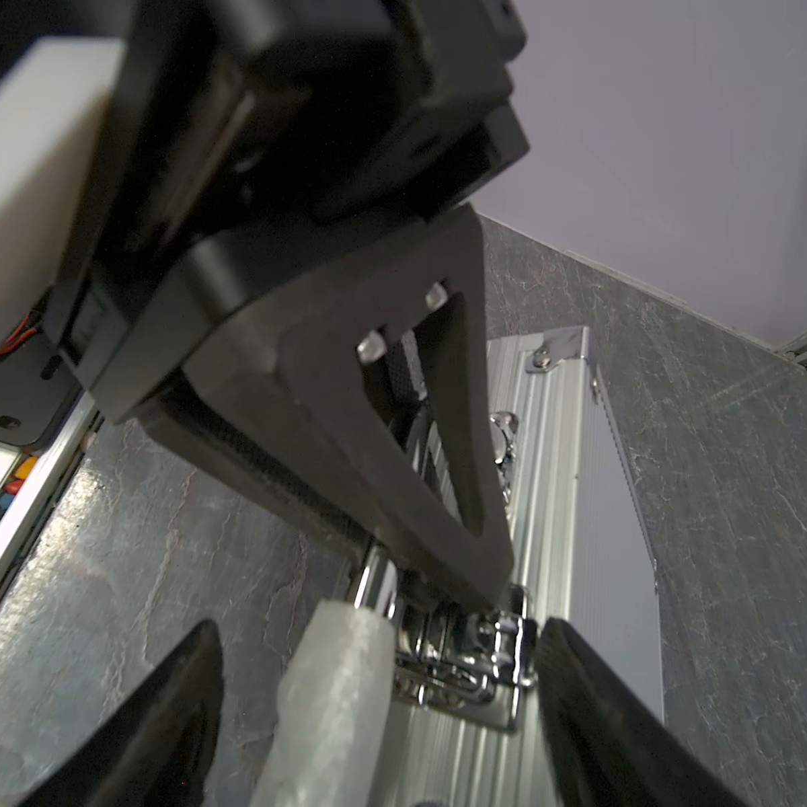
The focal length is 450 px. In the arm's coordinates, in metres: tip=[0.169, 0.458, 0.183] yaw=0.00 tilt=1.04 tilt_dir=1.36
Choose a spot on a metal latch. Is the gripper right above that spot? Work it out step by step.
Metal latch: at (469, 649)
Spot straight below the gripper: (377, 650)
Offset right in the image ≈ 0.021 m
Offset up in the image ≈ 0.001 m
Image right, in the arm's axes = (cos(yaw), sin(yaw)) = (cos(0.00), sin(0.00)) = (1.000, 0.000)
Image up, in the arm's axes = (-sin(yaw), cos(yaw)) = (0.000, 1.000)
Move = offset right × image right + offset up × image up = 0.021 × (1.000, 0.000) + 0.001 × (0.000, 1.000) = (0.021, 0.001) m
Goal = tip + move = (0.169, 0.458) + (0.021, 0.001) = (0.190, 0.459) m
Length of the move = √(0.021² + 0.001²) = 0.021 m
Lined up (within 0.02 m)? 0.021 ≥ 0.02, so no
